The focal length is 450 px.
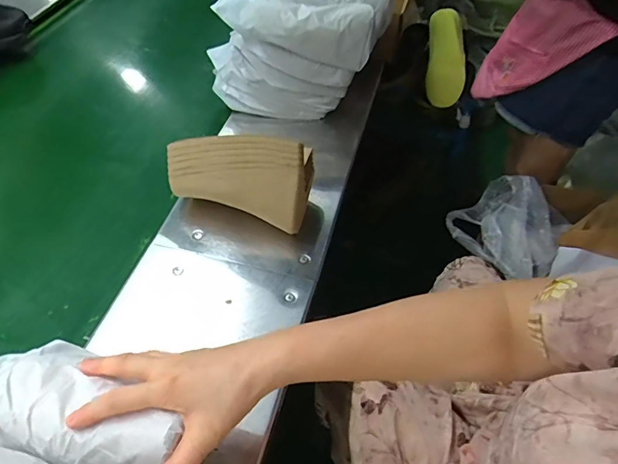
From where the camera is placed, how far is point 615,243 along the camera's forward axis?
1.010m

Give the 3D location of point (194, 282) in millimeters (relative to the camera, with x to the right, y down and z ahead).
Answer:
(-147, 65, 580)

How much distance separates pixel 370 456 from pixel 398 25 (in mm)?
717

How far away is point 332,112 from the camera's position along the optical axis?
0.784 m

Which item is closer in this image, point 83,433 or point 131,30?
point 83,433

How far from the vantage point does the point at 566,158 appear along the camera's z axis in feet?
3.857

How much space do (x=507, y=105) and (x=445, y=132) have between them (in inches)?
11.60

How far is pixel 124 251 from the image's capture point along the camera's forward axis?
25.72 inches

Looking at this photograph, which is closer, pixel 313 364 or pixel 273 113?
pixel 313 364

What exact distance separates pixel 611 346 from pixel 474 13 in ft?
6.520

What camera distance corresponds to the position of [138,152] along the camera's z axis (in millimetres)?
762

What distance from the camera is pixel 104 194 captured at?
0.726 meters

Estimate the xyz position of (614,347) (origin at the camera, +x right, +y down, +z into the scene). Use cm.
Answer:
(19.2, 7.3, 28.3)

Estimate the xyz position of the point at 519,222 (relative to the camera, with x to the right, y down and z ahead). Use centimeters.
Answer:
(46.8, -2.1, 99.9)

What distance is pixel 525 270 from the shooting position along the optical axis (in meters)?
0.968

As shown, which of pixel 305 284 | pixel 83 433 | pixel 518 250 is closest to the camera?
pixel 83 433

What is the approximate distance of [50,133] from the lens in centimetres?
80.2

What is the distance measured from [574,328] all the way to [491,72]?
928 mm

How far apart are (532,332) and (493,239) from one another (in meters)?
0.657

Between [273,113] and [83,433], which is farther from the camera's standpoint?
[273,113]

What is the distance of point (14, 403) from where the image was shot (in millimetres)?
357

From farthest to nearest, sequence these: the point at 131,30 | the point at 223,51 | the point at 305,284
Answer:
the point at 131,30, the point at 223,51, the point at 305,284

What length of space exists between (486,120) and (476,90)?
0.135 metres
